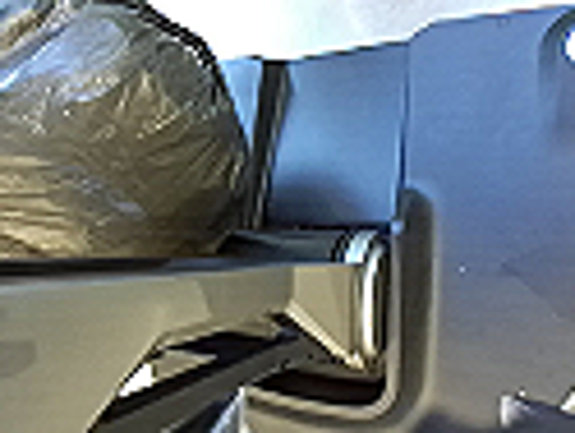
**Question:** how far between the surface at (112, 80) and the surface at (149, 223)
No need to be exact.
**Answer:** 108 mm

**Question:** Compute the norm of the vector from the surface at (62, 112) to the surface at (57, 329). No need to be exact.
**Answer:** 177 mm

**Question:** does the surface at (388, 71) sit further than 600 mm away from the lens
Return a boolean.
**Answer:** false

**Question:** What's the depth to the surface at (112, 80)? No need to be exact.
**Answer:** 283 mm

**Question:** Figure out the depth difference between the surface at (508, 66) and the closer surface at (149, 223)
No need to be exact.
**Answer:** 57 mm

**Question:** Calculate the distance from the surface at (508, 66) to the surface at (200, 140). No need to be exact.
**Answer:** 302 mm

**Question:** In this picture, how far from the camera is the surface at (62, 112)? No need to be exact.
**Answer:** 281 mm

